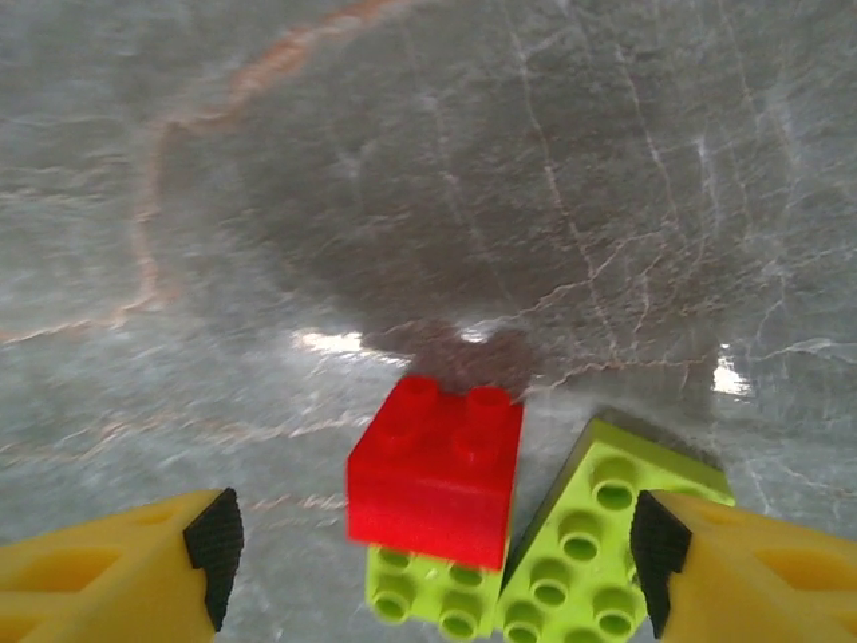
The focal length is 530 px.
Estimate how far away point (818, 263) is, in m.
0.10
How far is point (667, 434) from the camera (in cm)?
11.5
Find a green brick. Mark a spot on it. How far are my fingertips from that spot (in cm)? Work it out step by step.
Where the fingertips would meet: pixel (436, 514), depth ≈ 9.3 cm
Green brick: pixel (409, 586), depth ≈ 12.2 cm
Ahead = object depth − fingertip depth = 12.2 − 9.3 = 2.9 cm
Right of the fingertips ≈ -0.6 cm
Down from the fingertips ≈ 2.8 cm
Straight-line distance = √(ahead² + right² + down²) = √(2.9² + (-0.6)² + 2.8²) = 4.1 cm
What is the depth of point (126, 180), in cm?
12.4
